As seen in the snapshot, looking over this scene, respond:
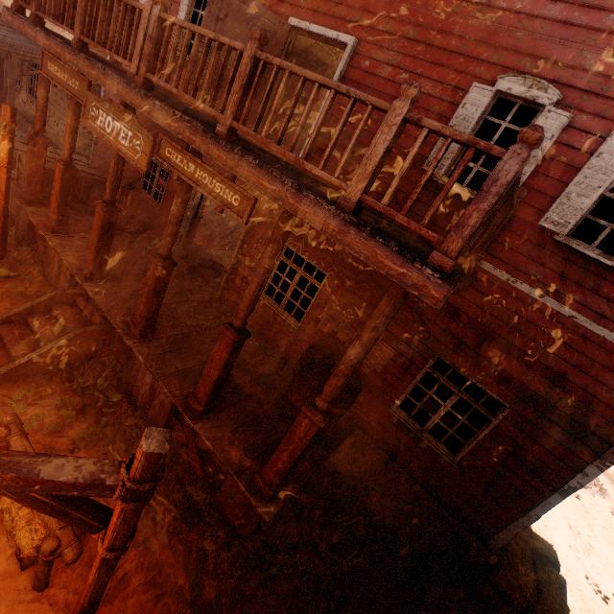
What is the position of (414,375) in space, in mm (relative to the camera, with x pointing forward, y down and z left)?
(5805, 1297, -2041)

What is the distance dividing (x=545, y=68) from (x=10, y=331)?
9511mm

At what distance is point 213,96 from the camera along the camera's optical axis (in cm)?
365

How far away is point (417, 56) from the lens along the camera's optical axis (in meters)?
5.21

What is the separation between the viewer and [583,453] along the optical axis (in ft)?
15.0

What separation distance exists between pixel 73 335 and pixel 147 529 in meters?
3.36

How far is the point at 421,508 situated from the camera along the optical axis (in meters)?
6.13

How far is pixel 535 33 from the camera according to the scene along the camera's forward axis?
439 cm

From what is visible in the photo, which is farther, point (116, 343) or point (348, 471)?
point (348, 471)

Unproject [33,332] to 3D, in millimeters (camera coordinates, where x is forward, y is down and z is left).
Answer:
(5953, 493, 5311)

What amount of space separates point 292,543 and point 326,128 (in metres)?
7.54

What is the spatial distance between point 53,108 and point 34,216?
8.23m

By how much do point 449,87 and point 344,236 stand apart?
4.23 m

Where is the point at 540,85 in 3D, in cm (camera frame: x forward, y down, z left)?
(438, -315, -333)

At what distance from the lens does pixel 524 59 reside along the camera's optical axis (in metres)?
4.48

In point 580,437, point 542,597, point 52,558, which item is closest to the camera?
point 52,558

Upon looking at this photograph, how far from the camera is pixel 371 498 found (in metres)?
6.44

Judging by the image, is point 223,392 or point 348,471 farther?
point 348,471

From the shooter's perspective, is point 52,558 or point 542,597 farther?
point 542,597

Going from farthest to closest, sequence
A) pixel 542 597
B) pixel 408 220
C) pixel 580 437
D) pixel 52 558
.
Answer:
pixel 542 597 > pixel 580 437 > pixel 52 558 > pixel 408 220

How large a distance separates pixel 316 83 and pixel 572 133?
3.88 metres

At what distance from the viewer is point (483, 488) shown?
5.38 m

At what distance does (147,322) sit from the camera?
5676mm
